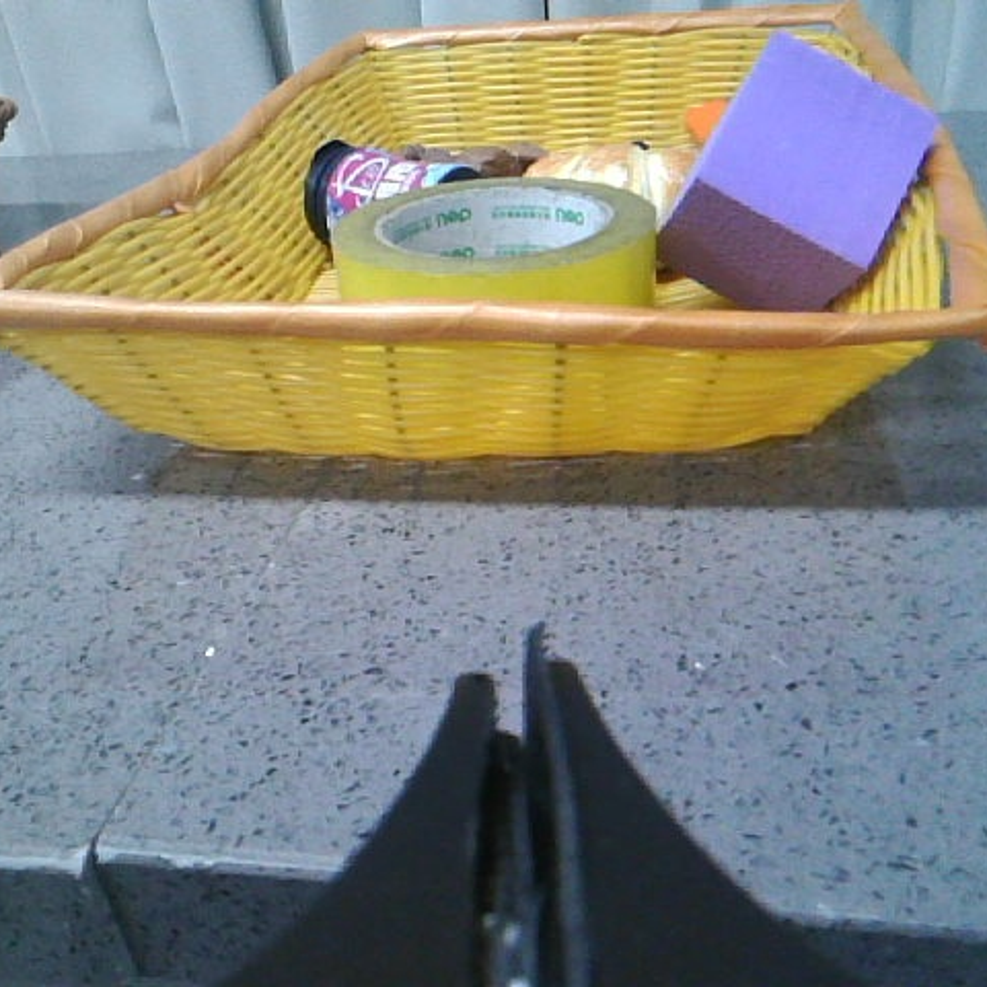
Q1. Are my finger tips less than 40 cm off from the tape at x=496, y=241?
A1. Yes

